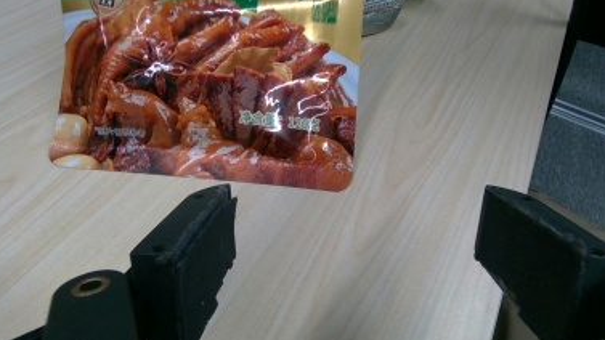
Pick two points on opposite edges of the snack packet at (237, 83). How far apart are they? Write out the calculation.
Physical size ~ 16.0 cm
Opposite edges: (65, 71), (356, 92)
Size in the image = sqrt((356 - 65)**2 + (92 - 71)**2) = 292 px
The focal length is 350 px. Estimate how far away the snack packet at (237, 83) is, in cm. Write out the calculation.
Depth = focal length * physical size / size in the image = 350 * 16.0 / 292 = 19.2 cm
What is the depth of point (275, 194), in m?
0.180
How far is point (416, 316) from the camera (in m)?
0.151
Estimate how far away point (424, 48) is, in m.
0.261
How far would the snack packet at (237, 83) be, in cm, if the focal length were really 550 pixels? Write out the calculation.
Depth = focal length * physical size / size in the image = 550 * 16.0 / 292 = 30.1 cm
